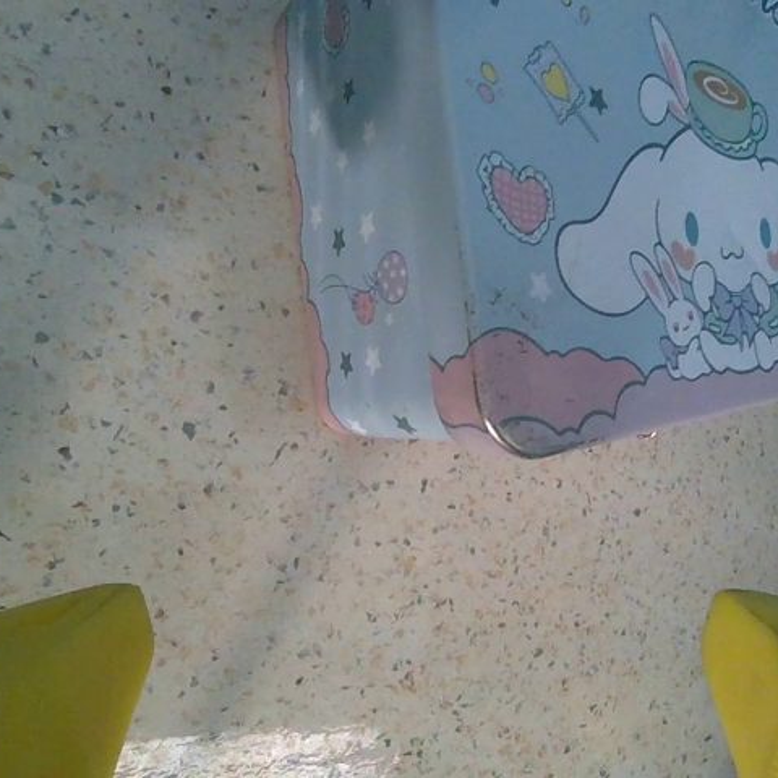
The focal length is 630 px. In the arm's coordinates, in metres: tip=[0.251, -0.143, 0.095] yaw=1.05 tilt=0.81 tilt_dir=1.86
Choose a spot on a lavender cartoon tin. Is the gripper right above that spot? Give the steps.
Lavender cartoon tin: at (584, 214)
Spot straight below the gripper: (234, 541)
Gap right in the picture ≈ 0.046 m
Gap up in the picture ≈ 0.073 m
Picture right, in the arm's axes = (cos(yaw), sin(yaw)) = (cos(1.05), sin(1.05)) = (0.498, 0.867)
Picture up, in the arm's axes = (-sin(yaw), cos(yaw)) = (-0.867, 0.498)
Move = gap right · picture right + gap up · picture up = 0.046 · (0.498, 0.867) + 0.073 · (-0.867, 0.498) = (-0.040, 0.076) m
Goal = tip + move = (0.251, -0.143) + (-0.040, 0.076) = (0.211, -0.067) m
Distance to move = √((-0.040)² + 0.076²) = 0.086 m
Lined up (within 0.02 m)? 0.086 ≥ 0.02, so no
